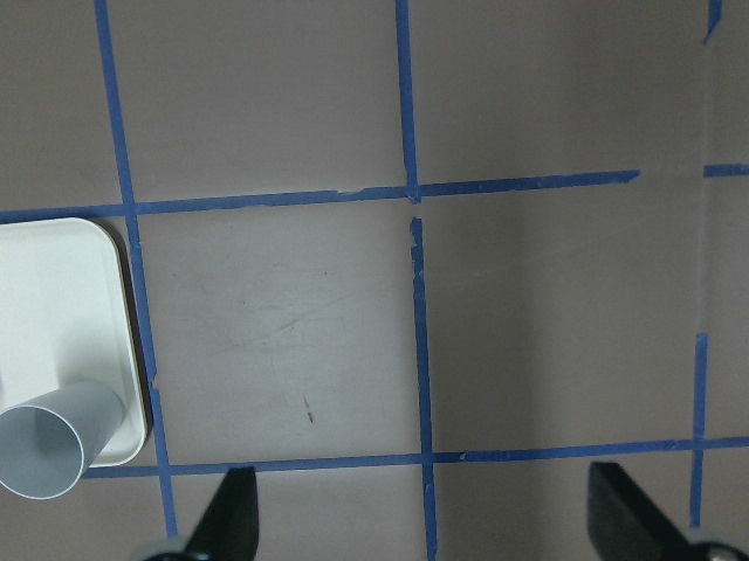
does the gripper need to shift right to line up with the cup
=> no
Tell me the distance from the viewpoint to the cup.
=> 46.2 centimeters
